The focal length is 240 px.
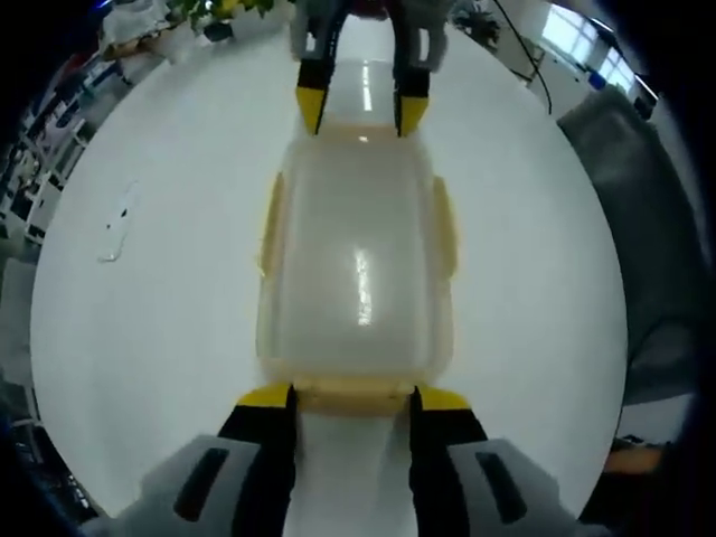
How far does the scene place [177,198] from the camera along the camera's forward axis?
0.527 feet

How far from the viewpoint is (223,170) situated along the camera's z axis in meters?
0.166

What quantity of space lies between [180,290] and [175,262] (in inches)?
0.98

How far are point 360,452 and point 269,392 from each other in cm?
7.1

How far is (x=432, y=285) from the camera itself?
0.130 m

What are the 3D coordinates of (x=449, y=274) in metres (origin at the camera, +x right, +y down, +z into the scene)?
(0.058, -0.002, 0.138)

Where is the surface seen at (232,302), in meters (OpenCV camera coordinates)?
(-0.078, 0.016, 0.136)

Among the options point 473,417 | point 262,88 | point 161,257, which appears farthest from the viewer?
point 262,88

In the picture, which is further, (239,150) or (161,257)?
(239,150)

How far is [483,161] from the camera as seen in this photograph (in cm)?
17.2

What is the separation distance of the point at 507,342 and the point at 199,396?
0.691ft

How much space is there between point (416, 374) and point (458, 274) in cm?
6.8

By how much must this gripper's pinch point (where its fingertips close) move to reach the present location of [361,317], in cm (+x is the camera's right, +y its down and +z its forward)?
(0.6, -3.0, 0.0)

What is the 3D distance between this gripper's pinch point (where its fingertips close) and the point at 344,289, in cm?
4.5

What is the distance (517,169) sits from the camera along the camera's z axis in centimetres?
17.2

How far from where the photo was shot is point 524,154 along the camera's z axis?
0.588 feet

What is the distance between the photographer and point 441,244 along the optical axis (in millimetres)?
140

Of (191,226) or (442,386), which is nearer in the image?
(442,386)

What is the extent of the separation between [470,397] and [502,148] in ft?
0.756

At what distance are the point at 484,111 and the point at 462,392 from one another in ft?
0.972

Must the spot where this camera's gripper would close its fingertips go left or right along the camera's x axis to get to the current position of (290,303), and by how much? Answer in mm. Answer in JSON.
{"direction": "left", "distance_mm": 34}

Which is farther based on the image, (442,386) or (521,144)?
(521,144)

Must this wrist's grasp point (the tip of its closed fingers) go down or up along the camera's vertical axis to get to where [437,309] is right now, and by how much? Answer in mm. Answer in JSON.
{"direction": "up", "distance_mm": 32}

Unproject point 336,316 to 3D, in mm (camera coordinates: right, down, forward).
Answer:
(-10, 21, 126)

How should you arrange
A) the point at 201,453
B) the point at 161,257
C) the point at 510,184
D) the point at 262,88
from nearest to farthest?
the point at 201,453, the point at 161,257, the point at 510,184, the point at 262,88

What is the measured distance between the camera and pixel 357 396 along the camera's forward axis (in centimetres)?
11.0

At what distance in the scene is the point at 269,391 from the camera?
0.091 m
